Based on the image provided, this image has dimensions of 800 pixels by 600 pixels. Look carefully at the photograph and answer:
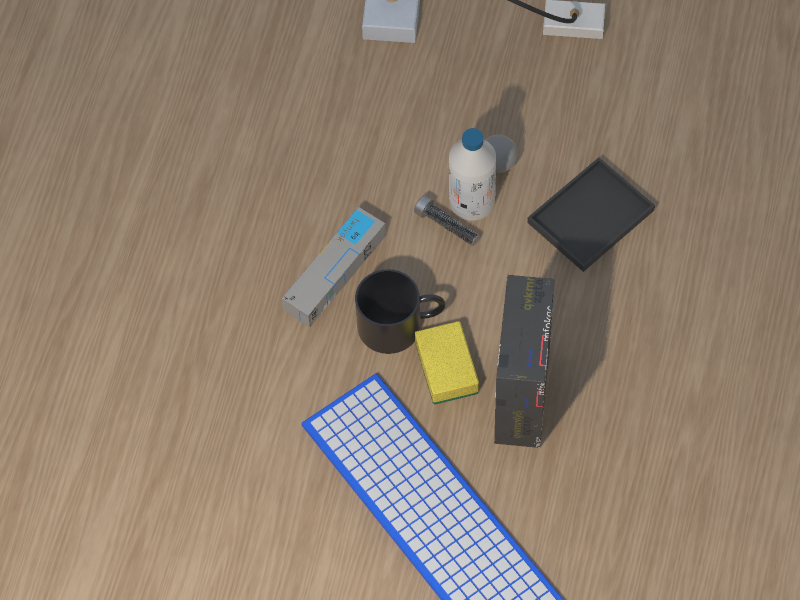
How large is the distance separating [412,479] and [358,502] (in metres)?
0.081

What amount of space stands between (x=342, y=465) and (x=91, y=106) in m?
0.719

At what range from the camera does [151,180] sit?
3603 millimetres

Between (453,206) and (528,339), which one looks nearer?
(528,339)

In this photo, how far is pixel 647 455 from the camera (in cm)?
337.3

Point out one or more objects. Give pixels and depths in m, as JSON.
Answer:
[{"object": "sponge", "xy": [446, 362], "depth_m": 3.409}, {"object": "bolt", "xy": [444, 220], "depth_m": 3.533}]

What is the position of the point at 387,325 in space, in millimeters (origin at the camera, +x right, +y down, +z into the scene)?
(-17, 36, 3383)

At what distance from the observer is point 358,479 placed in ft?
10.979

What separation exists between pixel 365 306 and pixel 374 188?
20.4cm

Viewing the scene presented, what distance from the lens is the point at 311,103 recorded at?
12.014ft

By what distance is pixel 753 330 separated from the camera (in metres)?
3.463

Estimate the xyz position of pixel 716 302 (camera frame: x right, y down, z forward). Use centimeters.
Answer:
(45.5, 0.4, 348.5)

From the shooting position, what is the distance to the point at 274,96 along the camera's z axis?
12.038 feet

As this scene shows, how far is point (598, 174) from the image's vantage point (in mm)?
3588

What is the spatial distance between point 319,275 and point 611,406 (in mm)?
457

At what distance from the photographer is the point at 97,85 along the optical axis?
3686 mm

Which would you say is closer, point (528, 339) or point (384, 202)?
point (528, 339)

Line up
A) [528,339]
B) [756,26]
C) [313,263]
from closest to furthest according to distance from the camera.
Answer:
[528,339]
[313,263]
[756,26]
